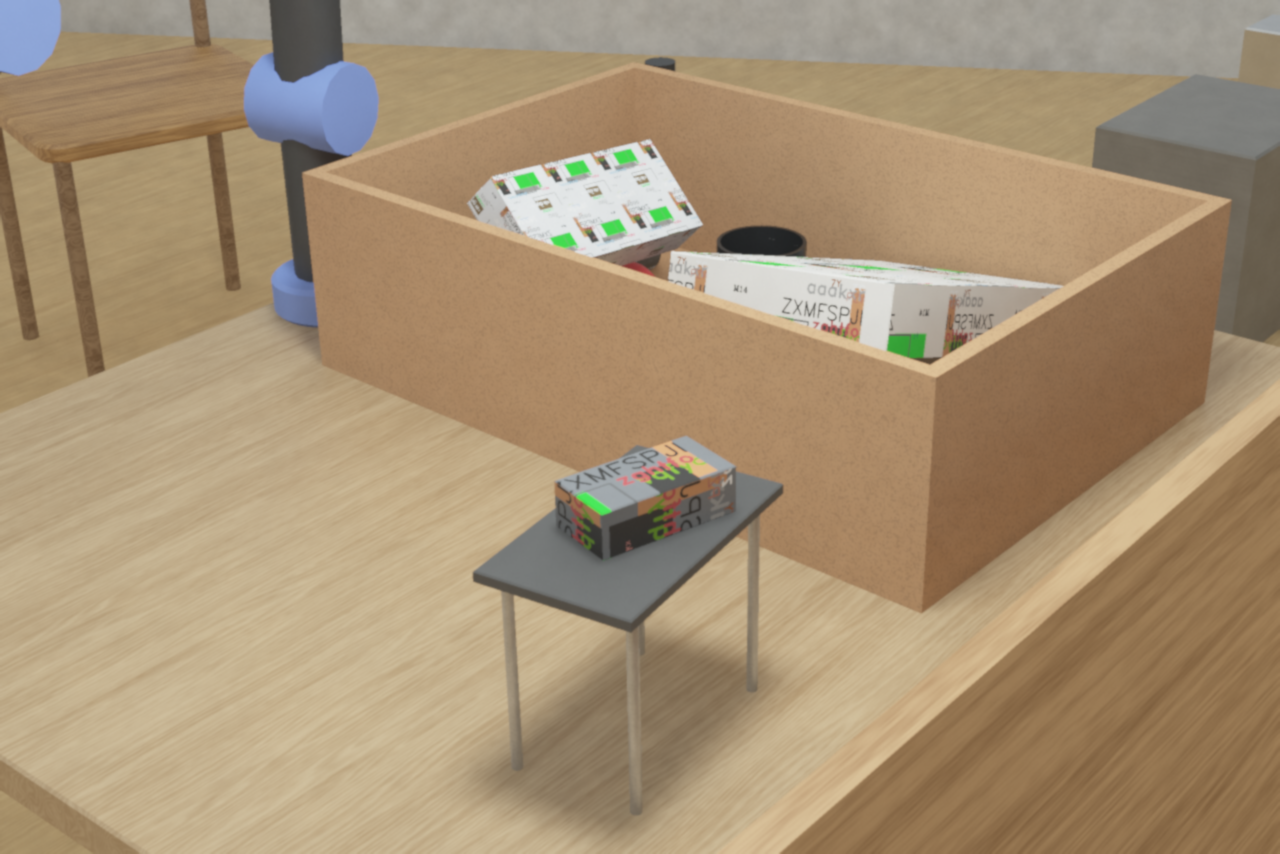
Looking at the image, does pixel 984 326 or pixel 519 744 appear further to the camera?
pixel 984 326

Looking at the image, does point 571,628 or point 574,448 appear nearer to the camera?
point 571,628

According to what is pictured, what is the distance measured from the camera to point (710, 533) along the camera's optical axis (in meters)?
1.035

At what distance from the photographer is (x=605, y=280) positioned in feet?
4.264

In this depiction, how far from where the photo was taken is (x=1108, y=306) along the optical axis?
1.290 meters

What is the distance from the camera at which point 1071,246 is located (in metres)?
1.493

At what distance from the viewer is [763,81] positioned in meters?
4.599

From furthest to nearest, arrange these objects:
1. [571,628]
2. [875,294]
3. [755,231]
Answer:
[755,231], [875,294], [571,628]

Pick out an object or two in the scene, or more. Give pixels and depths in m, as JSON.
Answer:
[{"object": "box", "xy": [645, 497], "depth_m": 1.011}]

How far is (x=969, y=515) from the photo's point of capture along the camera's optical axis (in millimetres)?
1222

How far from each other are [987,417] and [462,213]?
0.595 metres

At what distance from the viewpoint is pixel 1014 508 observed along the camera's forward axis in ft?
4.169

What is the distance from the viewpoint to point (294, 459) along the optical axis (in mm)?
1418

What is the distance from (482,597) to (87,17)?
168.94 inches

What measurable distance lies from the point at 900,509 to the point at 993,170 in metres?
0.434

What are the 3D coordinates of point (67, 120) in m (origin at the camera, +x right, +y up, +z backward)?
(-0.888, 0.476, -2.892)

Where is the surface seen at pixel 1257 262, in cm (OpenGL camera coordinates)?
(100.8, 26.8, -304.3)

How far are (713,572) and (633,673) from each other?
278mm
